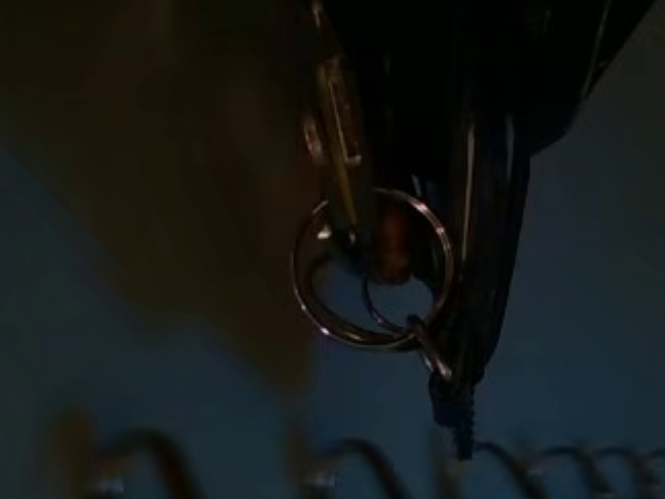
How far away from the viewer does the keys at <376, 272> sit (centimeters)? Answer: Around 9.1 cm.
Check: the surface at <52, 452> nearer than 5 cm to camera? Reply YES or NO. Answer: NO
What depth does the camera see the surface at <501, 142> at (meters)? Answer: 0.082 m.
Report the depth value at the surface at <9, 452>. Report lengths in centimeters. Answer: Around 9.7 cm.
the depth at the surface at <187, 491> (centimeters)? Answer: Close to 11.4 cm.
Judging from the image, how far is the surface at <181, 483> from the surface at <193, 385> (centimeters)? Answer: Roughly 1.4 cm in a straight line.
